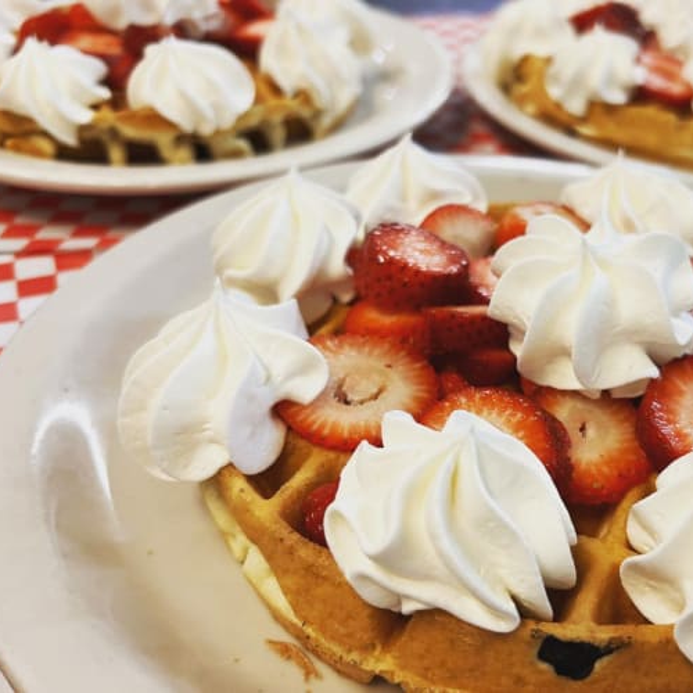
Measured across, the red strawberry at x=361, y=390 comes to 37 mm.
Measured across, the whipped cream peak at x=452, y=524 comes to 55 mm.
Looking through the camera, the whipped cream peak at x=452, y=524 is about 322 mm away.
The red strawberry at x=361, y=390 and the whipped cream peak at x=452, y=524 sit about 58 mm from each other.
